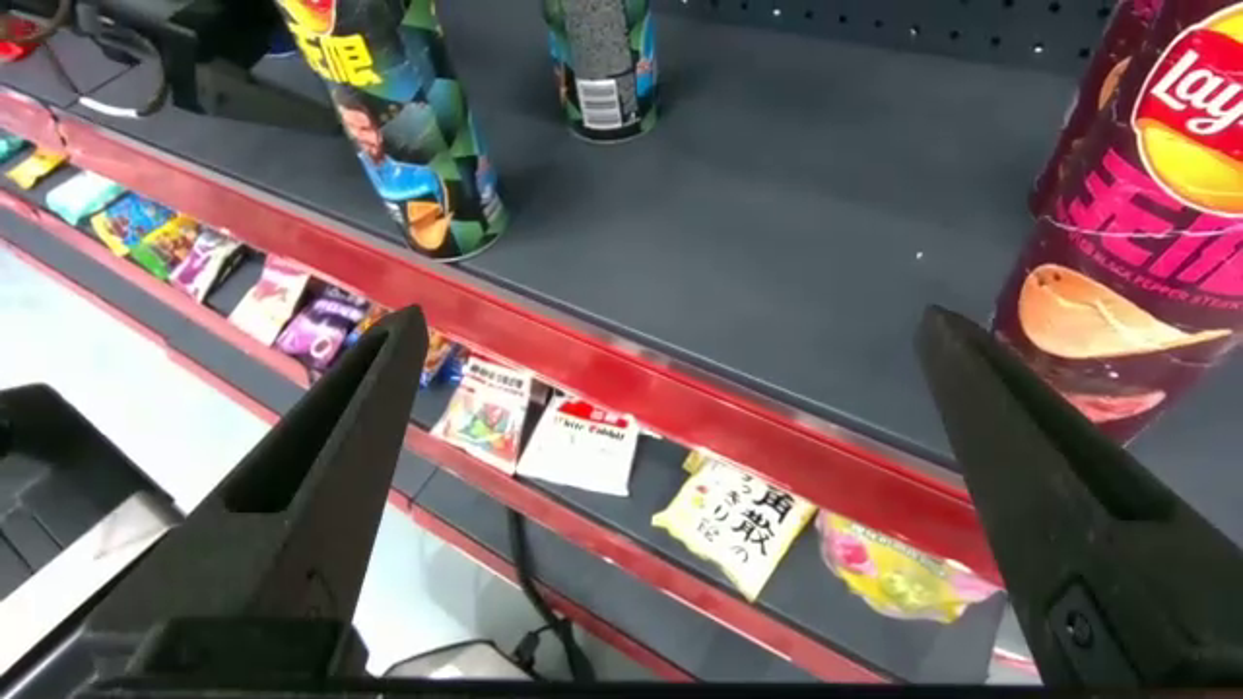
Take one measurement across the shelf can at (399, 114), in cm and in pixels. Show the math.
Physical size ~ 5.6 cm
Endpoints: (351, 139), (459, 85)
Apparent size = sqrt((459 - 351)**2 + (139 - 85)**2) = 121 px
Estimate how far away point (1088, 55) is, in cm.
38.3
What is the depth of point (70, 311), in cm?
179.3
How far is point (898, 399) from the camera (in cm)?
27.7
